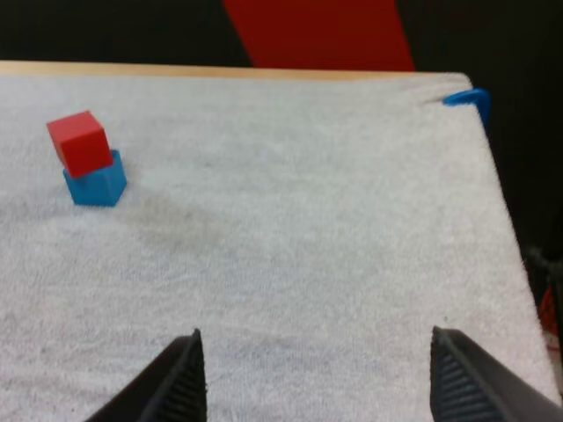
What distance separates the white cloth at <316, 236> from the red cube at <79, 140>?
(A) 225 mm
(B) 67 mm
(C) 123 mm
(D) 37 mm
A
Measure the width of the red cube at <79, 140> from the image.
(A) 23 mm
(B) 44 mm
B
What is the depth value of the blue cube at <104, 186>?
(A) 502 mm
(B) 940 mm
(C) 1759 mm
A
